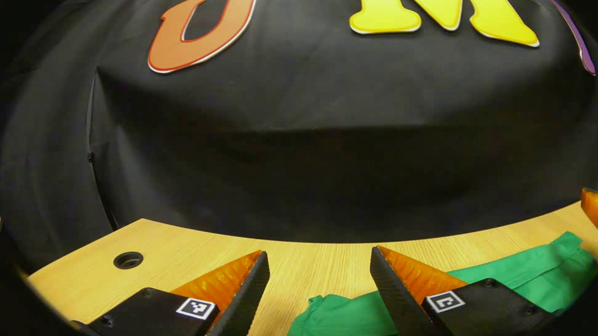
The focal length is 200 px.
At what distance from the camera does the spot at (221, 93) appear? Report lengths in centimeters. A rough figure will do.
31 cm
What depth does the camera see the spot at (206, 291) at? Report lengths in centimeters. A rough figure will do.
8 cm
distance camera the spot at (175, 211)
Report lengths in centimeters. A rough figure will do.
40 cm
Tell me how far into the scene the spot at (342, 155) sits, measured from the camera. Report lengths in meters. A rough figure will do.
0.28 m
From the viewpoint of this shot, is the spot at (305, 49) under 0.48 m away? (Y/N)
Y
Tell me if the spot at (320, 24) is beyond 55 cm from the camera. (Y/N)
N
